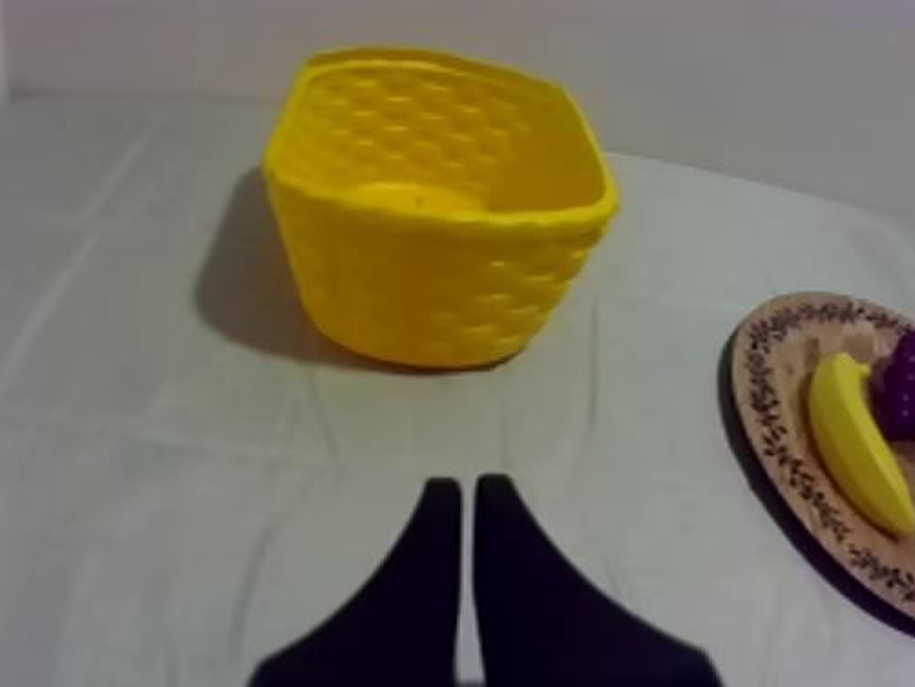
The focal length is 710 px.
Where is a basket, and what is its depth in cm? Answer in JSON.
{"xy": [453, 169], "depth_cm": 54.2}
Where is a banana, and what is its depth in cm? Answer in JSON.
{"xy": [853, 450], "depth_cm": 37.5}
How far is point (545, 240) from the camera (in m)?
0.338
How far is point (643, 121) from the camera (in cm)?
67.4
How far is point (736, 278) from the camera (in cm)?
56.1
